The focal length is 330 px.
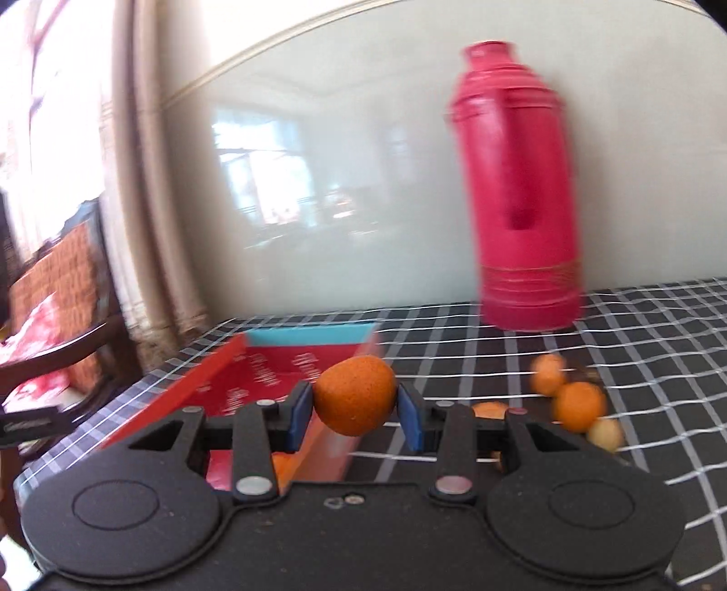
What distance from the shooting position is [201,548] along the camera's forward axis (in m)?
0.038

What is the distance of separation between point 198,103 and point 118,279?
0.415m

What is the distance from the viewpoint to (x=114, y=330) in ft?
2.077

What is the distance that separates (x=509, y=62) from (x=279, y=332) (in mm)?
419

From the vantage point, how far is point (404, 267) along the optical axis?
0.546 metres

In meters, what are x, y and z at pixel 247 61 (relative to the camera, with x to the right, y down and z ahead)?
(-0.211, -0.484, 0.509)

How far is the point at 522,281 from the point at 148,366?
0.723 meters

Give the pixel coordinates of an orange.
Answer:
[356,394]

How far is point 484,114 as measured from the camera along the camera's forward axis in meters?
0.287

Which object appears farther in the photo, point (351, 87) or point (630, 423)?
point (351, 87)

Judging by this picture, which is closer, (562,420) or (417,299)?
(562,420)

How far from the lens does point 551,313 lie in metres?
0.346

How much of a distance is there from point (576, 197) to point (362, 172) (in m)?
0.342

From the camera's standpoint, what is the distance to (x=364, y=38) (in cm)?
43.1

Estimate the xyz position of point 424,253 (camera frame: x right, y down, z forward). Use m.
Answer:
(0.110, -0.087, 0.526)

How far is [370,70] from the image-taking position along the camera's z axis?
1.479 feet

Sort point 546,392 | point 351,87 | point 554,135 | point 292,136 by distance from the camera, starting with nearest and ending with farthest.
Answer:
point 546,392, point 554,135, point 351,87, point 292,136

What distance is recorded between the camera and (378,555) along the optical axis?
40 millimetres
